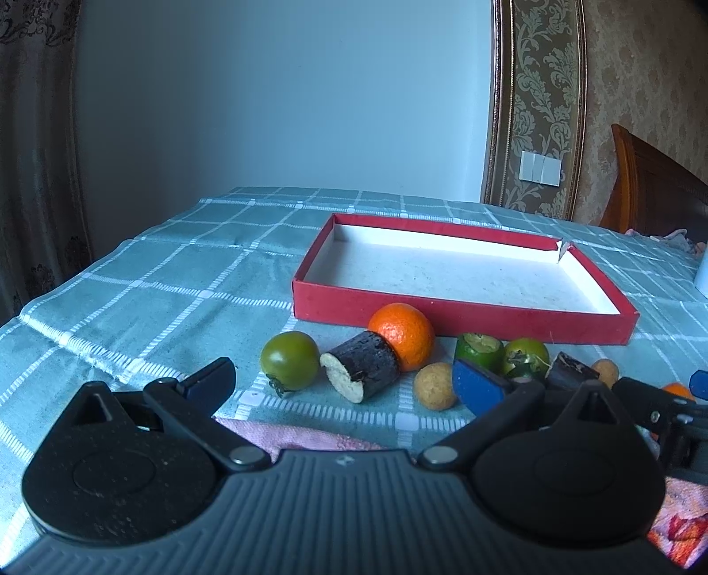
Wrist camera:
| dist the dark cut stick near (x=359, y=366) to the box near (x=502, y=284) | 8.9 in. |
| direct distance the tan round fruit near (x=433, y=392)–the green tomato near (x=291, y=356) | 3.2 in. |
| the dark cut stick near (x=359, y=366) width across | 1.6 in. |
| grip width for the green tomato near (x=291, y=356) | 1.4 in. |
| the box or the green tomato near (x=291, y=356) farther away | The box. |
